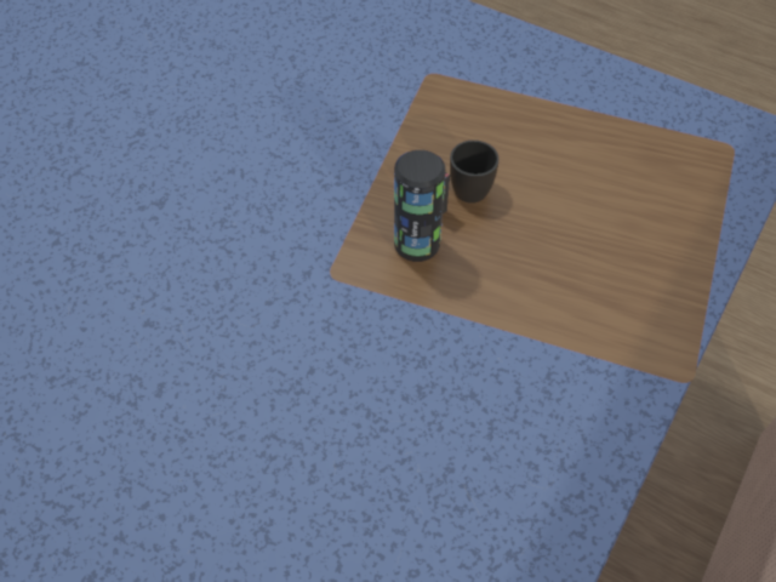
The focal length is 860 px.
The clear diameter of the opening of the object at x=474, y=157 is 5.1 centimeters.
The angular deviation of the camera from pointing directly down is 34°.
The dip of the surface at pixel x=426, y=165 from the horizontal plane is 0°.
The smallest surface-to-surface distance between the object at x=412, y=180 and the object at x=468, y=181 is 5.2 centimeters.
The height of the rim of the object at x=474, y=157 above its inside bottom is 5.3 centimeters.
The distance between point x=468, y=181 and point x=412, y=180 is 13.4 centimeters.
